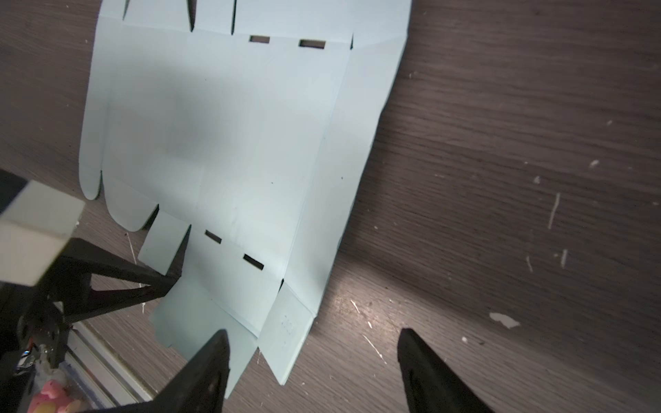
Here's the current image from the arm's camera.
Required end-effector translation to the blank at 232,125? I need it in cm. -> left: 6, then up: 6, then forward: 13
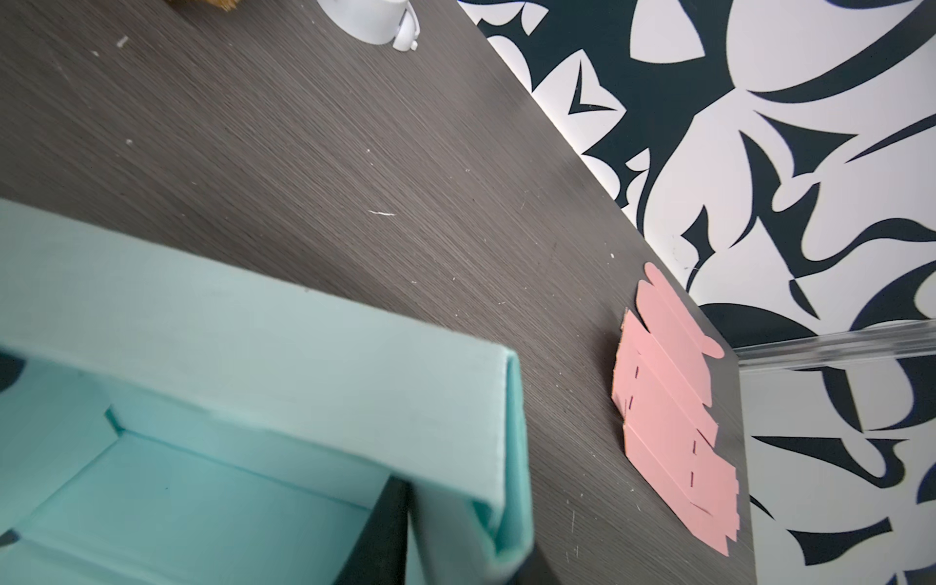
Required end-effector translation to the teal box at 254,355? I need it in cm. -> left: 5, then up: 4, then forward: 1
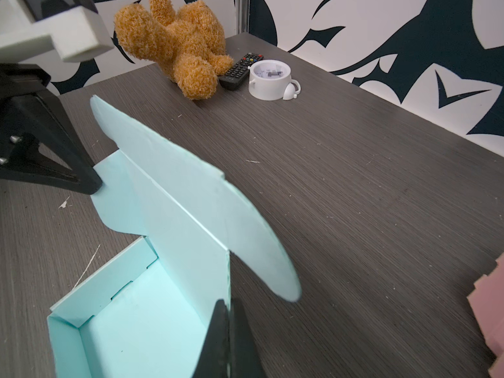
Required end-effector translation to the box at 140,319? I need it in cm. -> left: 9, then down: 13, then forward: 8
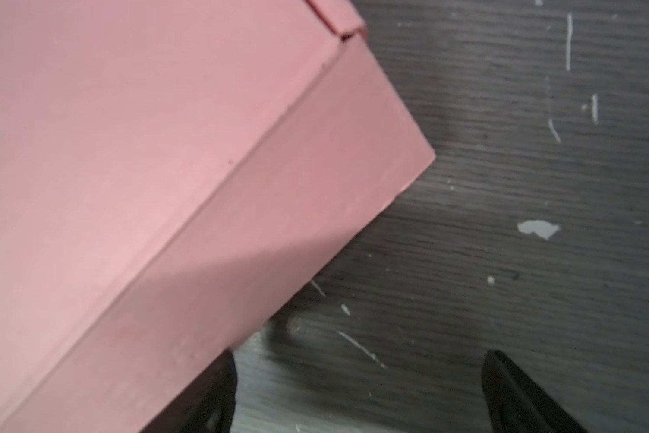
Required end-effector translation to the box at 146,118? I need it in cm. -> left: 4, then up: 8, then back: 0
